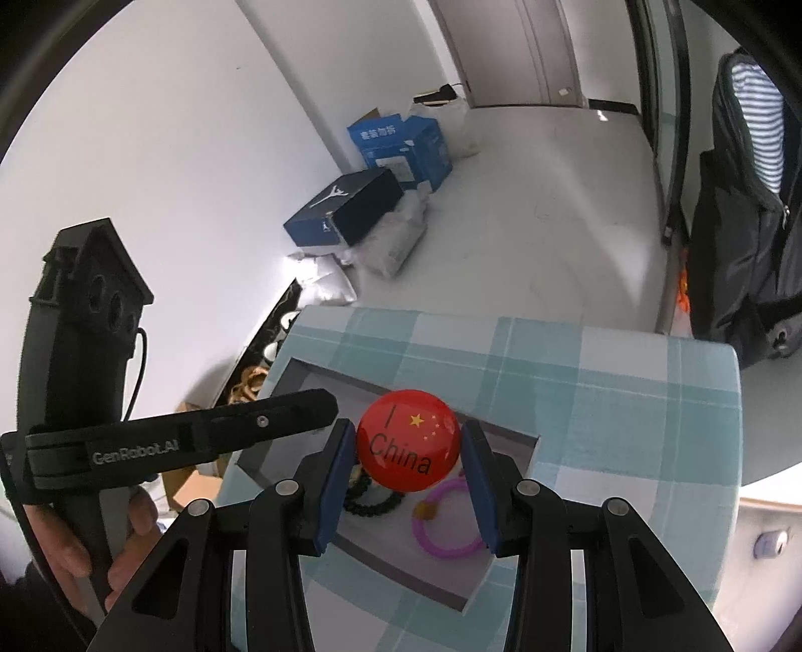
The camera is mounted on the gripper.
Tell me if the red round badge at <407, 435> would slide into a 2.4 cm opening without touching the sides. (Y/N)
N
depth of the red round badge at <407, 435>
around 11.3 cm
